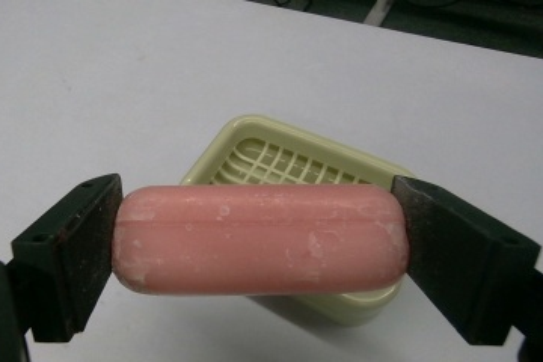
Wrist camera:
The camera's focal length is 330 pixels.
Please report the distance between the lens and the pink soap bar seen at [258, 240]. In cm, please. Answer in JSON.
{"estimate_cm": 8.1}
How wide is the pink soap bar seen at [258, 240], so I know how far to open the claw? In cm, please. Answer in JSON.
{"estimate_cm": 2.7}
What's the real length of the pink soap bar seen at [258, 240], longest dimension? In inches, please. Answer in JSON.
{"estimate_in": 2.9}
